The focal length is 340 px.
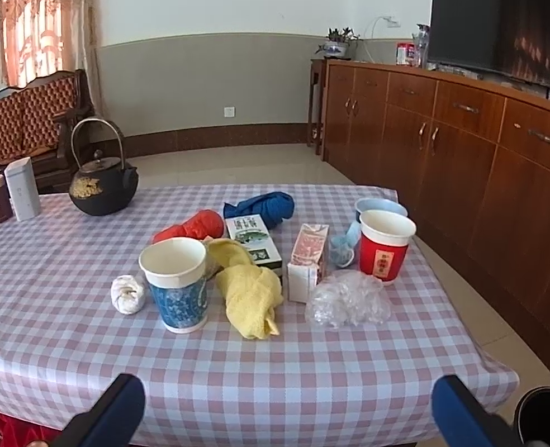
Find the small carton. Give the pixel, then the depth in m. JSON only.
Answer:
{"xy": [310, 262], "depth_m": 0.384}

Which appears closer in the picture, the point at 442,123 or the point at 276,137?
the point at 442,123

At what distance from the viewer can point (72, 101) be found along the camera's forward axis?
85.51 inches

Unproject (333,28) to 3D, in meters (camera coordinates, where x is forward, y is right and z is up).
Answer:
(2.600, 0.487, 1.718)

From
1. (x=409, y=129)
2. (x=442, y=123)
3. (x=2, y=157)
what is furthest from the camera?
(x=2, y=157)

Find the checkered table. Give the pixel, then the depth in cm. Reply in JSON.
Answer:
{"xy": [32, 323], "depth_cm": 34.5}

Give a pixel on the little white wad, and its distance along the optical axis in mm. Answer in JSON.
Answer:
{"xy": [128, 294], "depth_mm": 372}

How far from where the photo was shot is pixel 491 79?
1230 mm

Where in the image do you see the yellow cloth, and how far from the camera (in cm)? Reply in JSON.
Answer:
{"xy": [251, 294], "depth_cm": 32.9}

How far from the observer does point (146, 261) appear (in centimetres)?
32.8

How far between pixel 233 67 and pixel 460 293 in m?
2.35

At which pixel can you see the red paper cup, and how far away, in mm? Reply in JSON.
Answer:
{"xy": [385, 245], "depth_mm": 388}

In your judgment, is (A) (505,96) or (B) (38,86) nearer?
(A) (505,96)

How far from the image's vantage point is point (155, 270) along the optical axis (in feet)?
1.06

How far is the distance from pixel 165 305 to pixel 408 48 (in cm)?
207.9

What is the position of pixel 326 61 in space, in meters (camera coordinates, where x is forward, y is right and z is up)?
(2.240, 0.355, 1.174)

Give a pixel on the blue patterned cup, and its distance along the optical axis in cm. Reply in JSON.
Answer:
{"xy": [176, 284], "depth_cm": 30.8}

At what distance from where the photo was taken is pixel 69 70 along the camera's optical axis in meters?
2.20

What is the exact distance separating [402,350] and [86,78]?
9.291ft

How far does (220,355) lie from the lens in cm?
31.7

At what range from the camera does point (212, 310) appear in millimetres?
379

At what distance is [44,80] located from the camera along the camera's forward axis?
208.4cm

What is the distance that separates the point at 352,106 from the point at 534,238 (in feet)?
4.57
